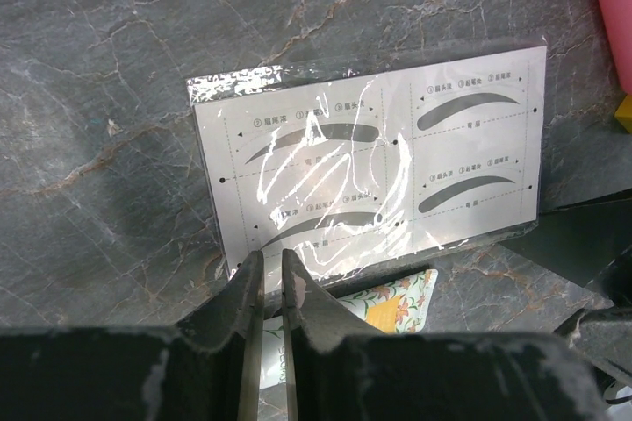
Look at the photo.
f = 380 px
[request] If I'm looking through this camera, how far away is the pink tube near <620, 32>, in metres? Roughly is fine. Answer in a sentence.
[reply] It's about 0.17 m away.
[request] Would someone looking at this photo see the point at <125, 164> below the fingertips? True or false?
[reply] False.
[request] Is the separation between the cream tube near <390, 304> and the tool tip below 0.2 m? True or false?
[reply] True
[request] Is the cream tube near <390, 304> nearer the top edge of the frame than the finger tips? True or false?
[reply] False.
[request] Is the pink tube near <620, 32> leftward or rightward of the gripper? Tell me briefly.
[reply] Right for the pink tube near <620, 32>.
